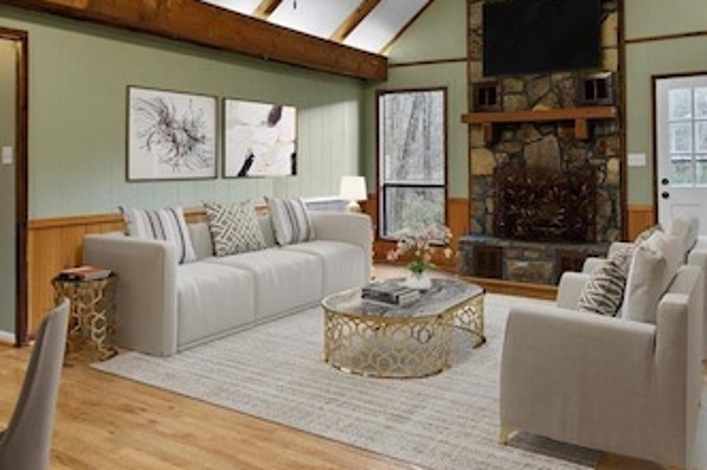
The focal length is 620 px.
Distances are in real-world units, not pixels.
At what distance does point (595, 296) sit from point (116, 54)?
3.98m

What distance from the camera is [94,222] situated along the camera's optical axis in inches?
189

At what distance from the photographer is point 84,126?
4.70 metres

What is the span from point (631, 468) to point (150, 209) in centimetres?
393

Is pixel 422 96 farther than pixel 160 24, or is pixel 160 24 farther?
pixel 422 96

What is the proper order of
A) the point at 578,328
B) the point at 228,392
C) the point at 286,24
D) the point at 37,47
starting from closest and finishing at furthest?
the point at 578,328
the point at 228,392
the point at 37,47
the point at 286,24

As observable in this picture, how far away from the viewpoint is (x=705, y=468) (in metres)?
2.72

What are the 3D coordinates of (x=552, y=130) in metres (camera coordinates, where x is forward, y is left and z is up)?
(6.69, -2.17, 1.16)

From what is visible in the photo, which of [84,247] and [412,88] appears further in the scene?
[412,88]

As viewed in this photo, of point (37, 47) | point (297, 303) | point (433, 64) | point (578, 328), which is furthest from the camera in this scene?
point (433, 64)

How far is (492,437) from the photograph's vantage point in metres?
3.00

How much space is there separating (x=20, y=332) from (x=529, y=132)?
17.2 ft

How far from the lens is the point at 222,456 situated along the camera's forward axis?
2.88 meters

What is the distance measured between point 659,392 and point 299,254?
3.34 m

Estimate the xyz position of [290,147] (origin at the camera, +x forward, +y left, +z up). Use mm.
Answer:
(6770, 687, 978)

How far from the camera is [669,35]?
19.7 feet

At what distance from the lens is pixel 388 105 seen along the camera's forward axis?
7869 mm

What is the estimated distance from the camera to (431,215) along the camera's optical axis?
304 inches

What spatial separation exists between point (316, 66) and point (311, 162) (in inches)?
44.0

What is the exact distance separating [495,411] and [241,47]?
392cm

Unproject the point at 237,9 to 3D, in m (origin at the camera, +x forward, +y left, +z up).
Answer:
(5.60, 1.08, 2.11)

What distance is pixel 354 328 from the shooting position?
395cm

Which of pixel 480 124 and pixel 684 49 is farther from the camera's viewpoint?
pixel 480 124
